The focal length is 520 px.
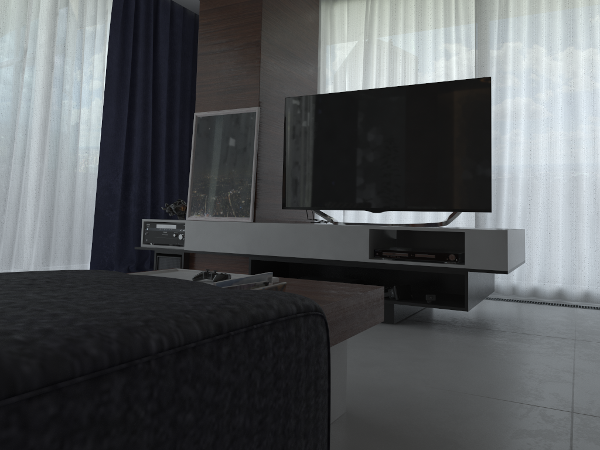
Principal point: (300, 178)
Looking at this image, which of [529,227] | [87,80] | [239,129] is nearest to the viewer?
[239,129]

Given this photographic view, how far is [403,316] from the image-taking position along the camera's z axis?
9.21 ft

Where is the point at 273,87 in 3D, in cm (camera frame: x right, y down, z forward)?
(-17, -59, 333)

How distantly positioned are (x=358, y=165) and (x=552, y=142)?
5.42 feet

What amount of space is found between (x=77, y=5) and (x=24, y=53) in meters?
0.67

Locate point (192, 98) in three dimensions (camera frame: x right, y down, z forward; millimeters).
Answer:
(-1082, -812, 5210)

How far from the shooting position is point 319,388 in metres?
0.23

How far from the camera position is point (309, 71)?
3.77 metres

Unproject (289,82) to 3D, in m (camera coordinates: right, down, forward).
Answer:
(-0.07, -0.65, 3.50)

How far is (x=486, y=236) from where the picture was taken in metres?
2.43

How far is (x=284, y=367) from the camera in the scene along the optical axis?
0.20 m

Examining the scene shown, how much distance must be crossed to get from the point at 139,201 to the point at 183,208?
101 cm

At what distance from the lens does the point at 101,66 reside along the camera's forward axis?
419 centimetres

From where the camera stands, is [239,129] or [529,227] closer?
[239,129]

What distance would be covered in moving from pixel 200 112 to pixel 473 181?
175cm

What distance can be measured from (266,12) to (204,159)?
1013 mm

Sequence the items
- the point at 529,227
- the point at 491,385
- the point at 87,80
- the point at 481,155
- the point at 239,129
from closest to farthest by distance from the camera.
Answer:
the point at 491,385, the point at 481,155, the point at 239,129, the point at 529,227, the point at 87,80

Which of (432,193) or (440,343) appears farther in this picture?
(432,193)

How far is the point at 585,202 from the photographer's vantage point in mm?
3619

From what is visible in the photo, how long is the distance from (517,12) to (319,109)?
1892mm

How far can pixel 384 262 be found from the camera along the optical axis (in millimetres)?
2658

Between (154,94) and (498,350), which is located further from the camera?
(154,94)

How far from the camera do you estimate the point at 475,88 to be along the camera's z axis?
2710 mm
